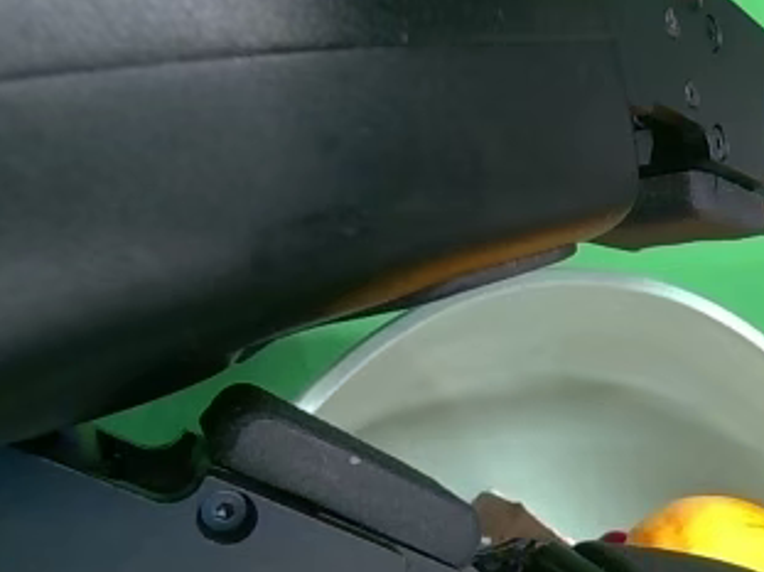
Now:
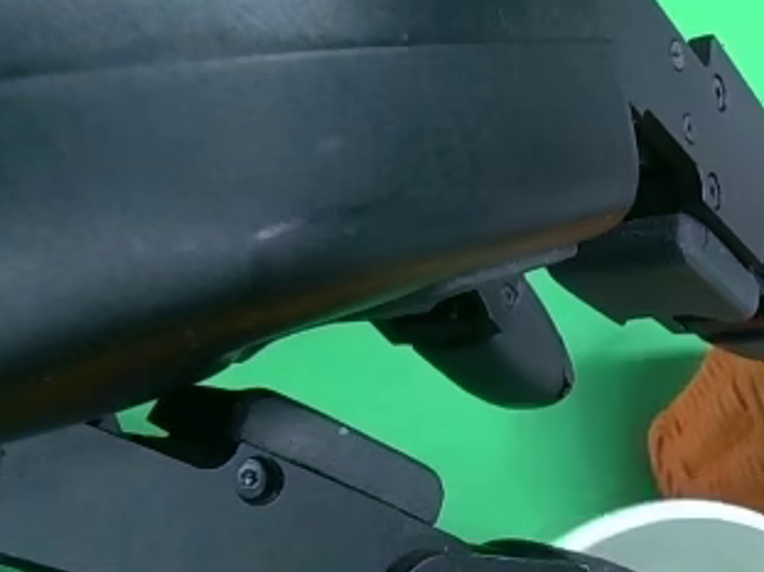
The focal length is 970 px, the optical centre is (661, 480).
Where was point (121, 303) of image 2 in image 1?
on the gripper
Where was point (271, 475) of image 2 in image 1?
on the gripper
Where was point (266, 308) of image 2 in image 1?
on the gripper
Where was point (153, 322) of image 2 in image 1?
on the gripper
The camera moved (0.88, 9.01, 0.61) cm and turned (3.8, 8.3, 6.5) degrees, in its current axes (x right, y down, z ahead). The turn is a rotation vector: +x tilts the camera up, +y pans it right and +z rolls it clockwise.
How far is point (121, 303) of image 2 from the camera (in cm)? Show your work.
Match in image 1: it moves with the camera, so can't triangulate
Depth ~ 6.5 cm
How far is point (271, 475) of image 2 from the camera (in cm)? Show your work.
Match in image 1: it moves with the camera, so can't triangulate
Depth ~ 10.1 cm
